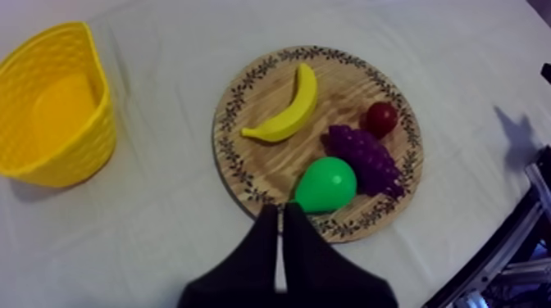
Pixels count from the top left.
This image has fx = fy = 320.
Measured from the camera, pixel (x=383, y=114) is 46.1 cm away.
Looking at pixel (x=504, y=210) and pixel (x=4, y=205), what sits nearer the lens is pixel (x=4, y=205).
The depth of pixel (x=351, y=115) exceeds that of pixel (x=93, y=195) by 8.9 cm.
As the crow flies, pixel (x=383, y=114) to pixel (x=4, y=205) is 64.3 cm.
